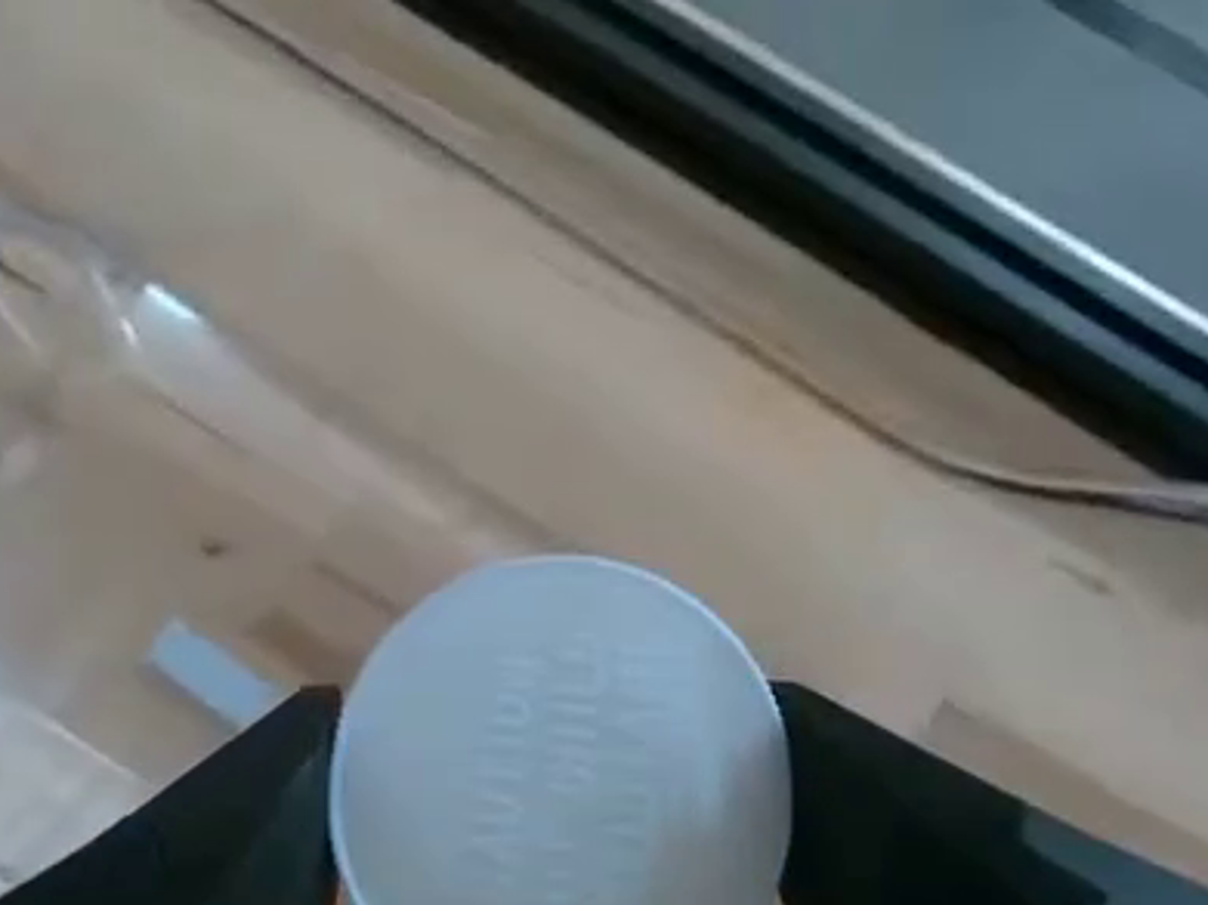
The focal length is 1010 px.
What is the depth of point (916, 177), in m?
0.205
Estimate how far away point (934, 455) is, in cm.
19.8
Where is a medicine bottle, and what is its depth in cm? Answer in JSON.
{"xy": [563, 786], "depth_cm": 9.2}
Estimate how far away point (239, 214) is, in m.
0.201
